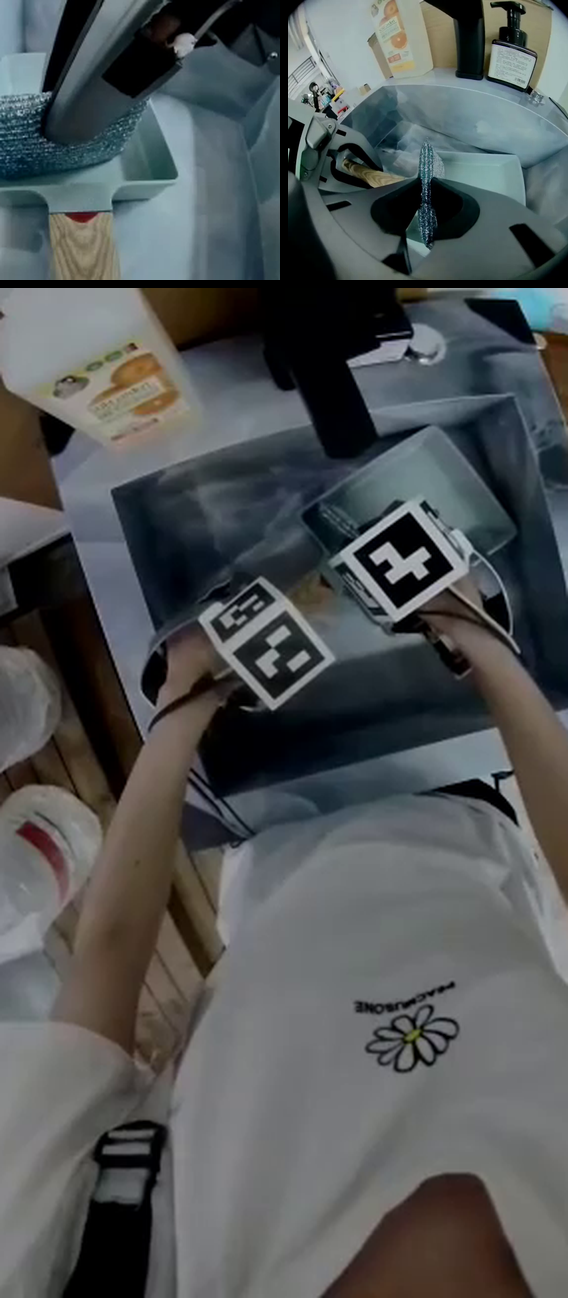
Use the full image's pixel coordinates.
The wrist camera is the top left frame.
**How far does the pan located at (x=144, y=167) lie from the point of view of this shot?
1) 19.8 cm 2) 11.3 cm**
1

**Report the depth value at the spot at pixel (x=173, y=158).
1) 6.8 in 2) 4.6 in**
1

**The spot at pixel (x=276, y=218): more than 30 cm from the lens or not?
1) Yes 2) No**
2

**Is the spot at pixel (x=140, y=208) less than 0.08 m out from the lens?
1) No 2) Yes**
1

